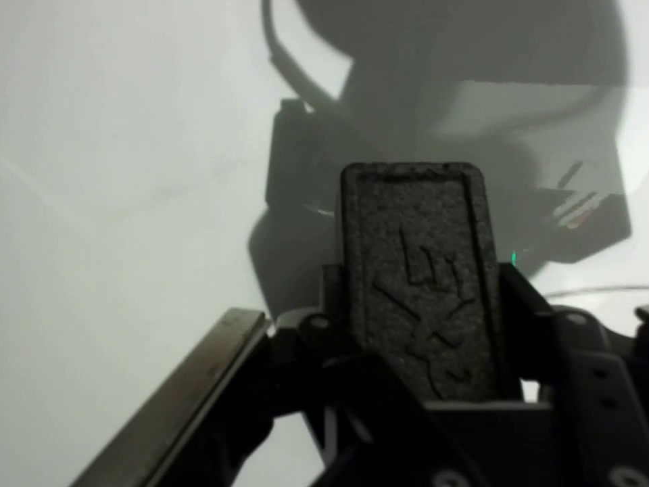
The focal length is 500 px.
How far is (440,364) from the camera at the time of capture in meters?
0.14

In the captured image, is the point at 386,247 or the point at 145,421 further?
the point at 386,247

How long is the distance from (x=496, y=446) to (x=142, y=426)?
0.204 ft

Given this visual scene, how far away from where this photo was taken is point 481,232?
157 millimetres

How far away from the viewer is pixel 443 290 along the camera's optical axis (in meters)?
0.15

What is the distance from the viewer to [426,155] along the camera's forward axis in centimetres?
24.1

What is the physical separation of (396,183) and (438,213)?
0.056 ft

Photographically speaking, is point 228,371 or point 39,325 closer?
point 228,371

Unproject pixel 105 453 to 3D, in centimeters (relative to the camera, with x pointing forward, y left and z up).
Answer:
(8.2, 3.6, -3.4)

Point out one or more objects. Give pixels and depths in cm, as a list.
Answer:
- eraser (419, 209): 16.2 cm

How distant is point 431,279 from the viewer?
0.15 m

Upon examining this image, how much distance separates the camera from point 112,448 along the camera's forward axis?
0.08 meters

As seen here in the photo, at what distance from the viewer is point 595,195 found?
0.24 meters

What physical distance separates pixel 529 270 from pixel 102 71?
0.771 feet

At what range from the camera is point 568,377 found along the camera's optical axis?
9.4cm

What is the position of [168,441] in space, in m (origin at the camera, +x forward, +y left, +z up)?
(0.084, 0.026, -0.033)

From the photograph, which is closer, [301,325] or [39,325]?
[301,325]

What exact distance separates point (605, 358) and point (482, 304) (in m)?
0.05
